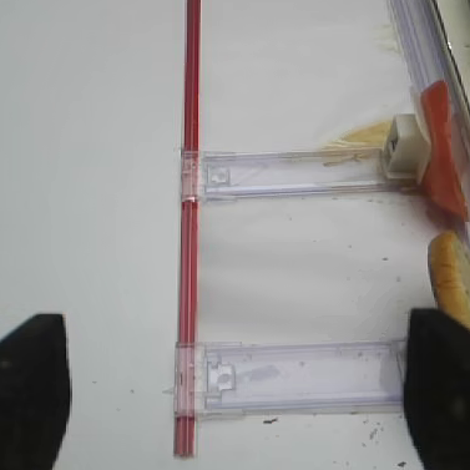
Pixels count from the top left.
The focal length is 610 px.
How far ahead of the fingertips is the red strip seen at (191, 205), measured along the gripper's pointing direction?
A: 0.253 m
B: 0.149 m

A

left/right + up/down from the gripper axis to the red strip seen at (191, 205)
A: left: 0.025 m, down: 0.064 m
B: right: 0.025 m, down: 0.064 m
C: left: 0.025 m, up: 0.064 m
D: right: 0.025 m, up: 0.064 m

A

